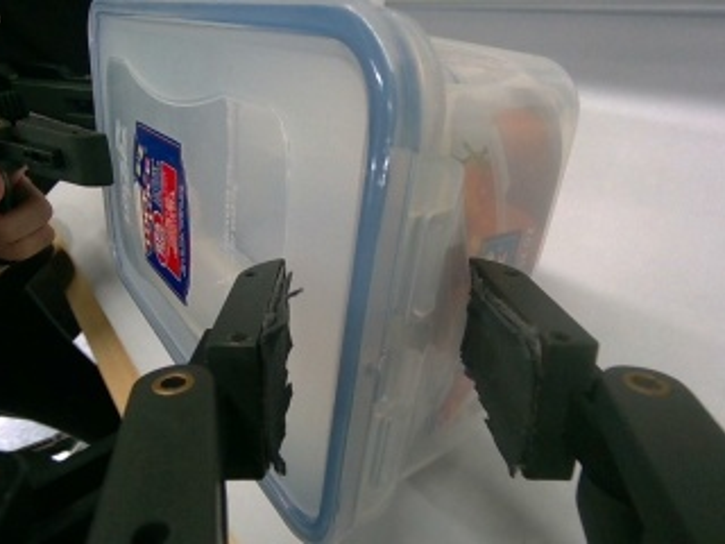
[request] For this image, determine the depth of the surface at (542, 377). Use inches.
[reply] 2.9 inches.
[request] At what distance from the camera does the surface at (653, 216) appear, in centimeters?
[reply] 17.2 centimeters.
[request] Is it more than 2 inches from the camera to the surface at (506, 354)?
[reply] Yes.
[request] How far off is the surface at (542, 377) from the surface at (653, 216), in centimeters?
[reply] 12.7 centimeters.
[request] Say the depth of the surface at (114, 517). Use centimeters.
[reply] 4.5 centimeters.
